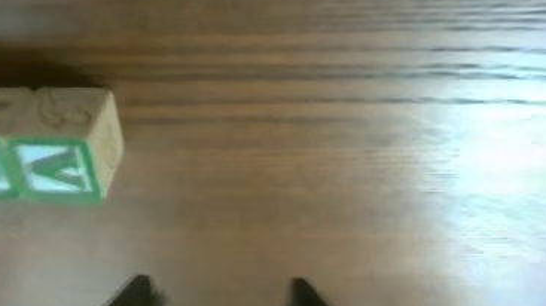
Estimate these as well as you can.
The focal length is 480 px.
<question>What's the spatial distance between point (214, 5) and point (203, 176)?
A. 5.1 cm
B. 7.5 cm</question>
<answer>B</answer>
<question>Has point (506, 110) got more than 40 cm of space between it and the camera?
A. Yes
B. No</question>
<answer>B</answer>
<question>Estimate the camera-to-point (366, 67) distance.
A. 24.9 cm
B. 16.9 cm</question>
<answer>B</answer>
